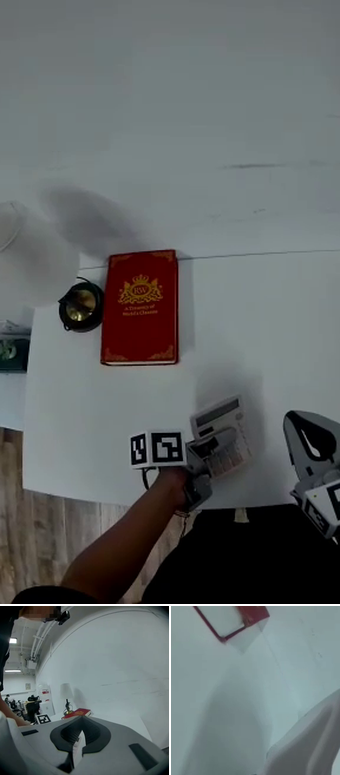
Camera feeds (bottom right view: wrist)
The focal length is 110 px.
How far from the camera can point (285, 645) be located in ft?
1.299

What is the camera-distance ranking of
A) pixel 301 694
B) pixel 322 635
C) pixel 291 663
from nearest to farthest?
pixel 322 635 → pixel 291 663 → pixel 301 694

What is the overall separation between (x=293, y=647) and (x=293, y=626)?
0.074m

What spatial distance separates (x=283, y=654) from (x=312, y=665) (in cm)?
12.8

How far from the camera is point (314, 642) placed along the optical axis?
0.361m

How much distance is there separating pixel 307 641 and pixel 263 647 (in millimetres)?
162

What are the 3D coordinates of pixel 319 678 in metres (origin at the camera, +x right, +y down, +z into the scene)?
(0.284, -0.069, 0.437)

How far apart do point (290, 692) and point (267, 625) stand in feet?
0.995

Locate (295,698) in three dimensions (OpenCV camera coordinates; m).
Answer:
(0.208, 0.032, 0.529)

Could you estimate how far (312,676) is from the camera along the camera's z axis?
44.2 centimetres

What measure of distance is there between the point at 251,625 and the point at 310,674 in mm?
301

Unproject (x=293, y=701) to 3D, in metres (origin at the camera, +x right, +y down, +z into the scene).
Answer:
(0.188, 0.050, 0.515)

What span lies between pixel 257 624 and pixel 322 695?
0.430 meters

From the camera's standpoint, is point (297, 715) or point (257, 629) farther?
point (297, 715)

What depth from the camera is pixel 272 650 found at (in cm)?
41.8

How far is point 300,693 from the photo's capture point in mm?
508

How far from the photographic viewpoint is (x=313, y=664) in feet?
1.351

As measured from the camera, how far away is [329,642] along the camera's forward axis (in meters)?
0.344

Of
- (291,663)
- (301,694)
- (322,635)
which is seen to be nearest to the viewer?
(322,635)

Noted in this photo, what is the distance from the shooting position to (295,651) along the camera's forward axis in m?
0.400

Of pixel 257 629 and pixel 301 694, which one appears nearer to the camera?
pixel 257 629

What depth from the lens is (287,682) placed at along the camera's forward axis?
0.494 m
